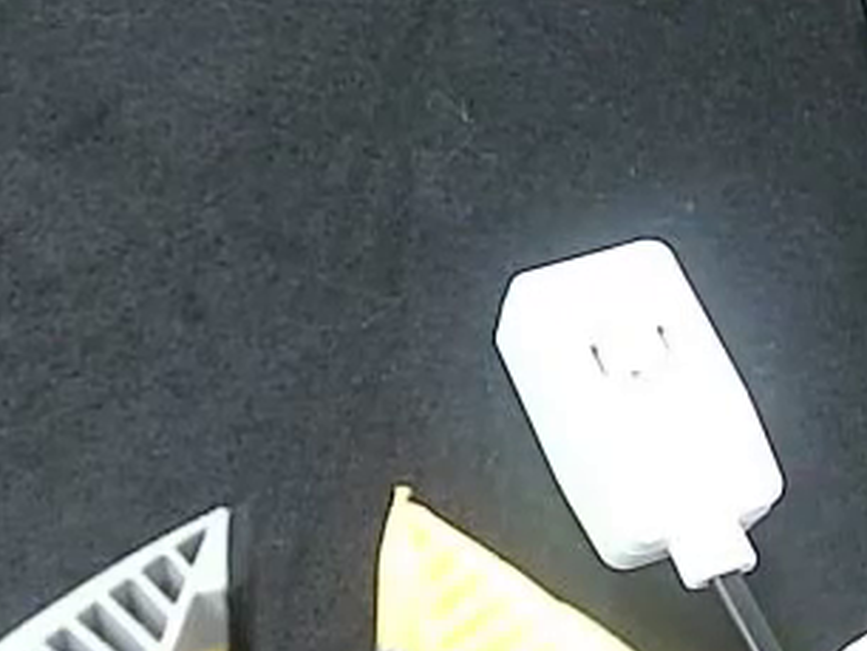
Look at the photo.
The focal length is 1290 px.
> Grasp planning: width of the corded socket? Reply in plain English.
Looks like 33 mm.
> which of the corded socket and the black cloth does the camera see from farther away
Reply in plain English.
The black cloth is farther.
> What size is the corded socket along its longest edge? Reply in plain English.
55 mm or so.
